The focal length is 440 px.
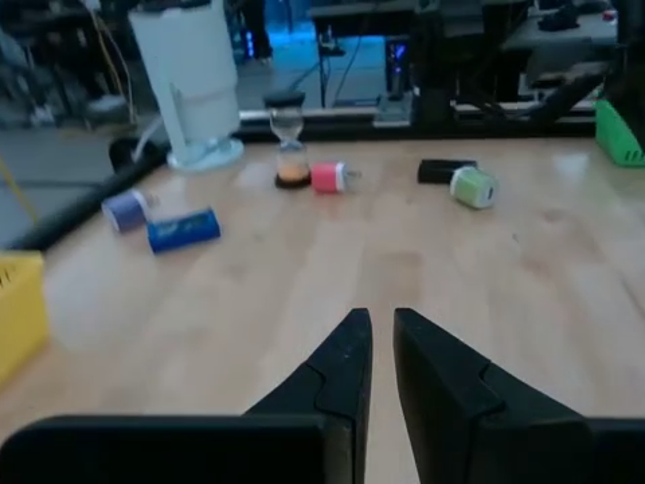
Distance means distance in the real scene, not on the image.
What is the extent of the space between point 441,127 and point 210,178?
30.6 cm

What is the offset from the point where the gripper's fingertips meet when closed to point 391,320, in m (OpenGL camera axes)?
(0.032, -0.032, -0.181)

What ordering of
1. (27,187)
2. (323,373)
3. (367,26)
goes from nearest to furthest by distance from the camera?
(323,373) < (367,26) < (27,187)

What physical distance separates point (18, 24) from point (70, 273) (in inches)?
164.75

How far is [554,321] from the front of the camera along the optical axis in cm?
27.3

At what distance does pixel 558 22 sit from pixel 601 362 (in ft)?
2.975

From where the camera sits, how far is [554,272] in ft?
1.038

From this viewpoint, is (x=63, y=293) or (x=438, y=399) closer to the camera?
(x=438, y=399)

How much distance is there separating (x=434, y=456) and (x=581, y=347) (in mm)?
225

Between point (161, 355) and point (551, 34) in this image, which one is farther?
point (551, 34)

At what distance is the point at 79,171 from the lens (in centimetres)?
300.1

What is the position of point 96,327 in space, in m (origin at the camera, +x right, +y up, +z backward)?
(-0.161, -0.061, -0.314)

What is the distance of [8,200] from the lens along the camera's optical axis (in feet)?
8.796

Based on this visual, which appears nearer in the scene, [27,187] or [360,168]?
[360,168]

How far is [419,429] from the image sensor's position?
8.2 centimetres

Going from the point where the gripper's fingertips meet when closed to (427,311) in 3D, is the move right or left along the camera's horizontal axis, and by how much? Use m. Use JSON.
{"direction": "right", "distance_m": 0.058}

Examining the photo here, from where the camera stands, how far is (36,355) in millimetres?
295

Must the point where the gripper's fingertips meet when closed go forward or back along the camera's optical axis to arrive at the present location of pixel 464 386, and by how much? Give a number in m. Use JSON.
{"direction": "back", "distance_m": 0.044}

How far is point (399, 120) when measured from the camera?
0.599 m

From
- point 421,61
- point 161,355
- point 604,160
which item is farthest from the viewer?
point 421,61

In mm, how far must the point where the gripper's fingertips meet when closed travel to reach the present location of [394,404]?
144

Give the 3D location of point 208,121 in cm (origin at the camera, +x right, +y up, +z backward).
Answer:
(-14.1, 15.0, -54.8)

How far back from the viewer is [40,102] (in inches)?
148.86

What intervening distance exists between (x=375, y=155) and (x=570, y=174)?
0.225m

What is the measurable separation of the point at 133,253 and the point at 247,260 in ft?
0.367

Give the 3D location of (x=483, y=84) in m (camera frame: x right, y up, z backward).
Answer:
(0.231, 0.227, -0.617)

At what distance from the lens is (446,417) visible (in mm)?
68
